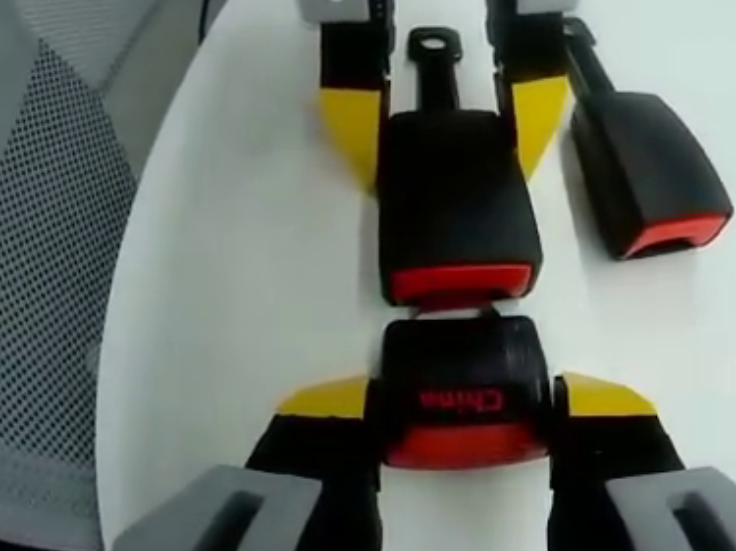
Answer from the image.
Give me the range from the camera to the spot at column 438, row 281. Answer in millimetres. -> 127
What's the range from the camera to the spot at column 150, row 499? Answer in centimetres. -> 13
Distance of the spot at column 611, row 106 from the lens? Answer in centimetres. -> 14
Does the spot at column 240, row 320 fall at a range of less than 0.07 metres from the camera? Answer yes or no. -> no
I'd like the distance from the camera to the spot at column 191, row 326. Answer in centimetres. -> 16
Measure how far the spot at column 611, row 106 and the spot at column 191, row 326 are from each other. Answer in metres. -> 0.20
